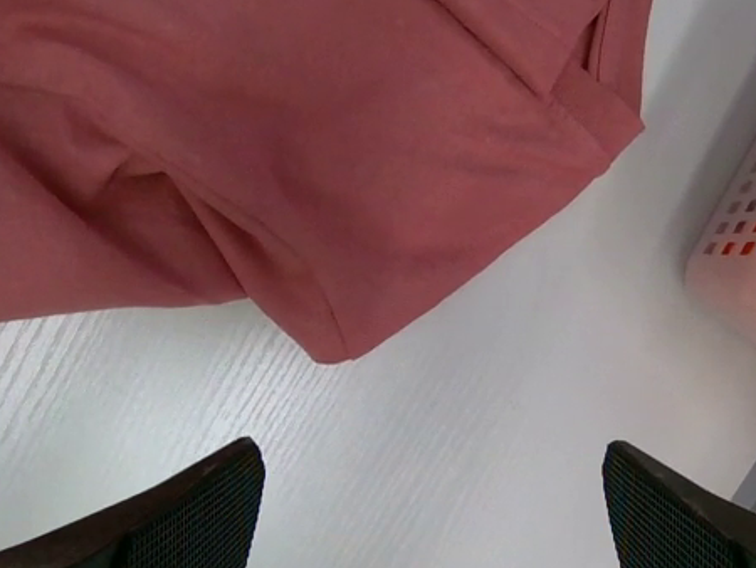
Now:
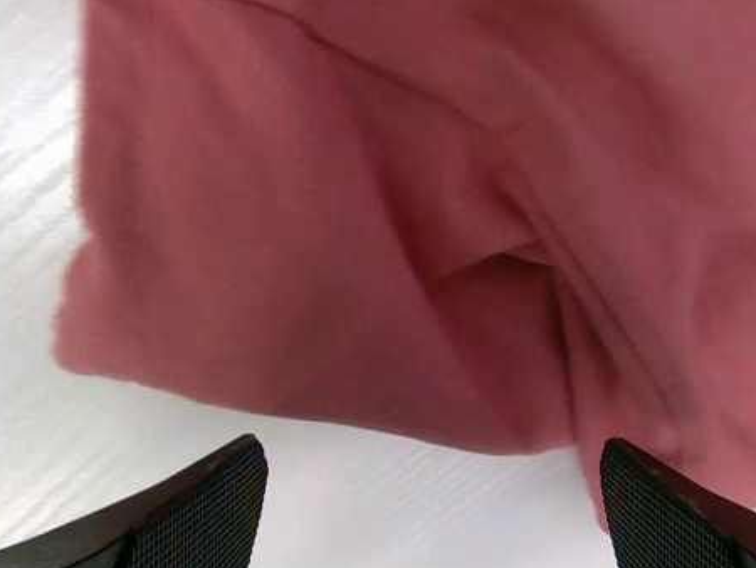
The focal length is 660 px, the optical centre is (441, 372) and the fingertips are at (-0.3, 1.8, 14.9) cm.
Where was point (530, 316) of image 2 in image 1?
[167, 213]
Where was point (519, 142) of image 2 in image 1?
[94, 97]
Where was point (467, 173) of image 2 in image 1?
[72, 128]
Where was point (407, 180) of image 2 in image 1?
[33, 145]
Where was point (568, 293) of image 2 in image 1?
[194, 196]
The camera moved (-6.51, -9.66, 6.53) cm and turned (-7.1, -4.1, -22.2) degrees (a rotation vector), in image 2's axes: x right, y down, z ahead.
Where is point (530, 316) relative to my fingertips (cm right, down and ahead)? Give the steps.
Match in image 1: (167, 213)
Lens distortion: small
Without the rotation = (167, 213) rotated by (7.1, 4.1, 22.2) degrees = (305, 43)
Disparity in y = 43 − 316 = -273 px
Pixels from centre = 43 − 372 = -329 px
Depth = (focal length × move down − pixels from centre × move ahead) ÷ disparity = (660 × (-9.66) − (-329) × 6.53) ÷ (-273) = (-6375.6 − (-2148.37)) ÷ (-273) = -4227.23 ÷ (-273) = 15.5 cm
Right of the camera = (x − centre x) × depth ÷ focal length = (530 − 441) × 15.5 ÷ 660 = 2.1 cm
Down from the camera = (y − centre y) × depth ÷ focal length = (316 − 372) × 15.5 ÷ 660 = -1.3 cm
From the fingertips = (right, down, depth) − fingertips = (2.1, -1.3, 15.5) − (-0.3, 1.8, 14.9) = (2.4, -3.1, 0.6) cm
If I closed now, would that point be between the fingertips? no
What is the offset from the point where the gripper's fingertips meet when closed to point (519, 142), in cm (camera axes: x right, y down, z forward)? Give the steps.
Match in image 1: (94, 97)
Lens distortion: small
Without the rotation = (94, 97) rotated by (7.1, 4.1, 22.2) degrees = (278, -103)
Disparity in y = -103 − 142 = -245 px
Pixels from centre = -103 − 372 = -475 px
Depth = (focal length × move down − pixels from centre × move ahead) ÷ disparity = (660 × (-9.66) − (-475) × 6.53) ÷ (-245) = (-6375.6 − (-3101.75)) ÷ (-245) = -3273.85 ÷ (-245) = 13.4 cm
Right of the camera = (x − centre x) × depth ÷ focal length = (519 − 441) × 13.4 ÷ 660 = 1.6 cm
Down from the camera = (y − centre y) × depth ÷ focal length = (142 − 372) × 13.4 ÷ 660 = -4.7 cm
From the fingertips = (right, down, depth) − fingertips = (1.6, -4.7, 13.4) − (-0.3, 1.8, 14.9) = (1.9, -6.5, -1.5) cm
If I closed now, would that point be between the fingertips? no
